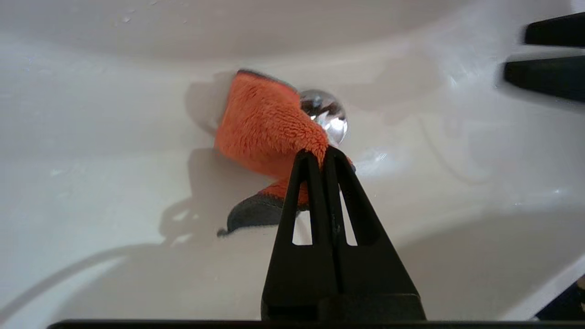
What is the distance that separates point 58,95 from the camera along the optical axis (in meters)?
0.217

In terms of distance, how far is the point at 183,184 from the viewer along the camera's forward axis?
0.839 ft

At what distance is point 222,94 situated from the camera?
0.931ft

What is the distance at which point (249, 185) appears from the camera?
27.9 centimetres

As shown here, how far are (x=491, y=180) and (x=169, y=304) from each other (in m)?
0.386

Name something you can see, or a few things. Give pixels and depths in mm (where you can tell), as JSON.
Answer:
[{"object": "drain plug", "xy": [329, 116], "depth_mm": 322}, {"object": "towel", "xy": [264, 125]}]

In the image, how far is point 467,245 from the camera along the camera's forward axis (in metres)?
0.307

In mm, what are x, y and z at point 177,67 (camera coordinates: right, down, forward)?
(-102, -91, 262)

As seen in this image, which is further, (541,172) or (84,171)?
(541,172)

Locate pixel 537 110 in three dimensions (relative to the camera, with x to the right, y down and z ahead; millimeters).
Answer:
(301, -73, 357)

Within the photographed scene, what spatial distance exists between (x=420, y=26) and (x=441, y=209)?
23.0 cm

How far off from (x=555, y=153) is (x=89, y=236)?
496 mm

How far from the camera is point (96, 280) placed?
21.0 centimetres

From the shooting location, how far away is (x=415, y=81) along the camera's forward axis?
0.372 meters

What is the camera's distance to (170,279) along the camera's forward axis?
0.236 meters

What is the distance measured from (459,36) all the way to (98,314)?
471 mm

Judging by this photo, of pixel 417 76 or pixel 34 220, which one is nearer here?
pixel 34 220

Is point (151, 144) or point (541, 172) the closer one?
point (151, 144)
